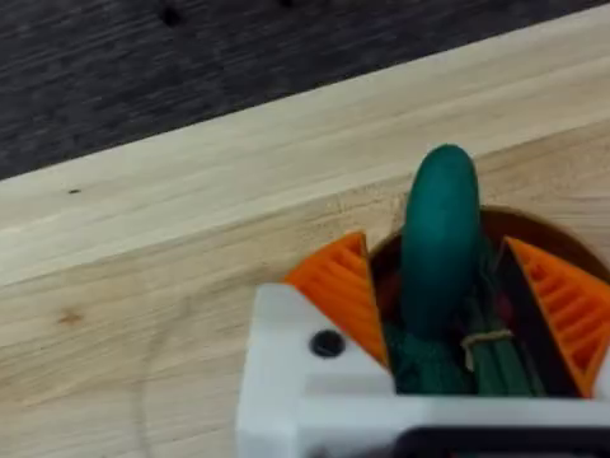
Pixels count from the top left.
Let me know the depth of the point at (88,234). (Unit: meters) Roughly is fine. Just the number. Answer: 0.36
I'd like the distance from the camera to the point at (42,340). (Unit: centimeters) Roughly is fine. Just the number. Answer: 35
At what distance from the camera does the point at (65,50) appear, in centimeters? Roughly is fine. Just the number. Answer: 145
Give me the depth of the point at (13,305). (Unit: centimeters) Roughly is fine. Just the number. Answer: 36
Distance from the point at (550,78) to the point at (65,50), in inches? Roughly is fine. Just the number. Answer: 59
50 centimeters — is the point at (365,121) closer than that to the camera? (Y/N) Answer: Y.
